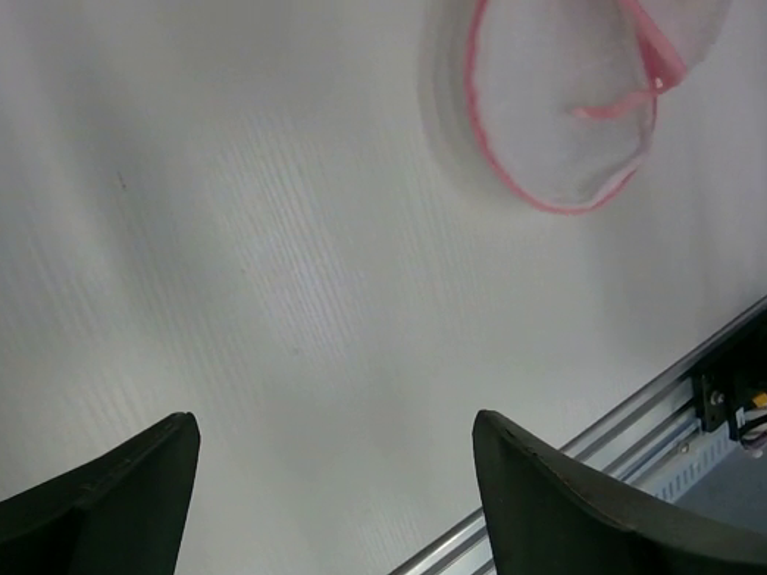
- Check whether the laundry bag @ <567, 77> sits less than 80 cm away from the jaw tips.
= yes
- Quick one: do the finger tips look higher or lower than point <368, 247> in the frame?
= lower
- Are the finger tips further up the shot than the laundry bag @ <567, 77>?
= no
